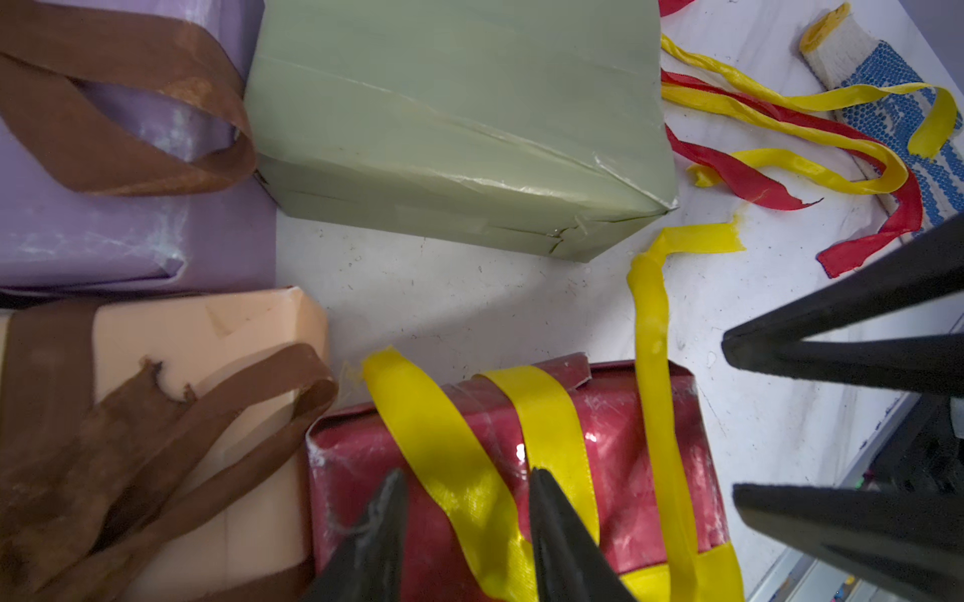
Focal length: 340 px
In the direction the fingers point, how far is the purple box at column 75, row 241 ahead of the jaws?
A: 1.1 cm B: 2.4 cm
B
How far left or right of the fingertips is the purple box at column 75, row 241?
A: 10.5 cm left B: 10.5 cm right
A
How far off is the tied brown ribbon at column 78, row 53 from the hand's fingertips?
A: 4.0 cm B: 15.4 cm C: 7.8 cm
B
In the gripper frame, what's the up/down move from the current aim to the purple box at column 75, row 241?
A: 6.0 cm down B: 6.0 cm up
B
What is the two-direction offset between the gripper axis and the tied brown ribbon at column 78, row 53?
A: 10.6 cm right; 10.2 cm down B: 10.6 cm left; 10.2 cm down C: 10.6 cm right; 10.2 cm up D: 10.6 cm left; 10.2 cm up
D
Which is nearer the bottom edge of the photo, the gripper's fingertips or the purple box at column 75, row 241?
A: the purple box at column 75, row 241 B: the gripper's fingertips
B
